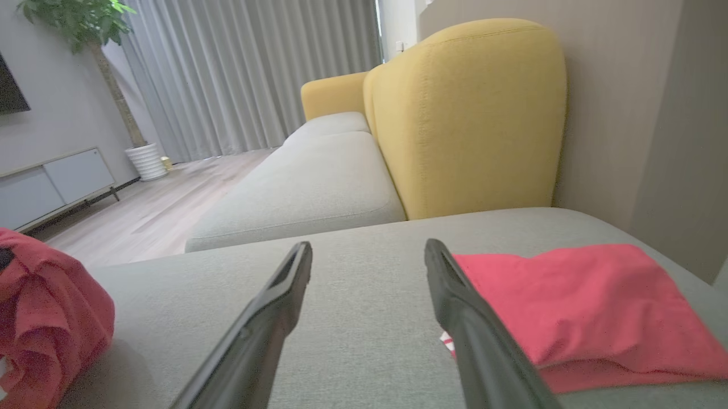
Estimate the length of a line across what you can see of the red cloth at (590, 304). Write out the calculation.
Physical size ~ 12.4 cm
Opposite edges: (586, 246), (596, 387)
Apparent size = sqrt((596 - 586)**2 + (387 - 246)**2) = 141 px
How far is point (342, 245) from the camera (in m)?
0.445
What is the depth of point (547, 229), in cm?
41.9
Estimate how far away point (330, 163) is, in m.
0.964
